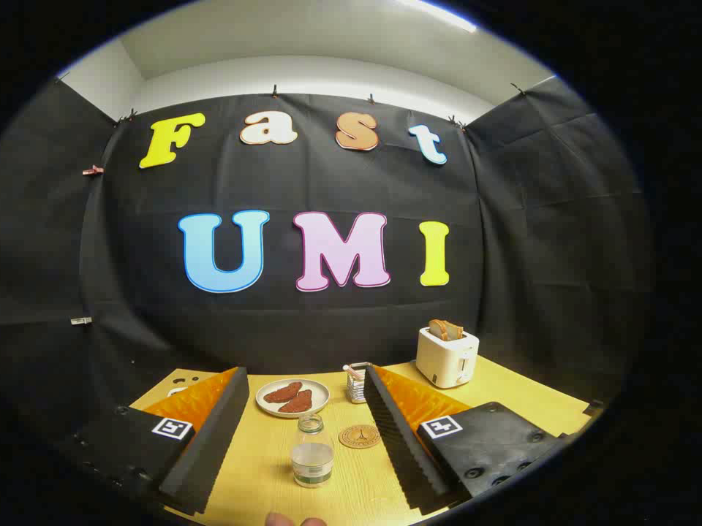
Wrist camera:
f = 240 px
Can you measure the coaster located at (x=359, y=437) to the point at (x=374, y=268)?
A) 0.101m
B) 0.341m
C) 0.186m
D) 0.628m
D)
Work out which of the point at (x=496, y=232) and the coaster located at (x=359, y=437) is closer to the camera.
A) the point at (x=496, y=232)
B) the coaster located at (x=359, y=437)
B)
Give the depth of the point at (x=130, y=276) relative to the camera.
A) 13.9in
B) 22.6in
B)
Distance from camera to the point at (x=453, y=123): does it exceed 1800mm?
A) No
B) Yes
A)
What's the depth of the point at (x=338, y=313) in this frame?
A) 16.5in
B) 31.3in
B)
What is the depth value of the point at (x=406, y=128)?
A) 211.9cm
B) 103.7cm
B)
